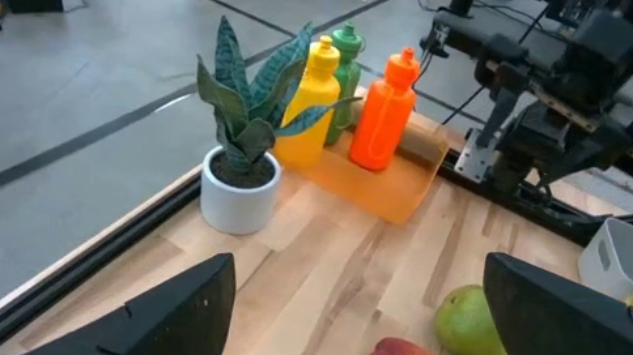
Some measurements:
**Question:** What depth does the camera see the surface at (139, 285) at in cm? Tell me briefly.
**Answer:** It's about 44.9 cm away.

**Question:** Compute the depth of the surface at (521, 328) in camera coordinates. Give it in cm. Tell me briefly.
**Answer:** I'd say 8.7 cm.

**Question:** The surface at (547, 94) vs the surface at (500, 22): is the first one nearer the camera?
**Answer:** yes

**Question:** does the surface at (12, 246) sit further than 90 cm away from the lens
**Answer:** yes

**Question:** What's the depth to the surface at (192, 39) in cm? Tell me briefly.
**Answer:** Roughly 284.0 cm from the viewpoint.

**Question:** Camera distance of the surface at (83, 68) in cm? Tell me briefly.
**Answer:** It's 229.5 cm away.

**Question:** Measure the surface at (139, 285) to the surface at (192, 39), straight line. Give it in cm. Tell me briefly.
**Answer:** Around 267.5 cm, point to point.

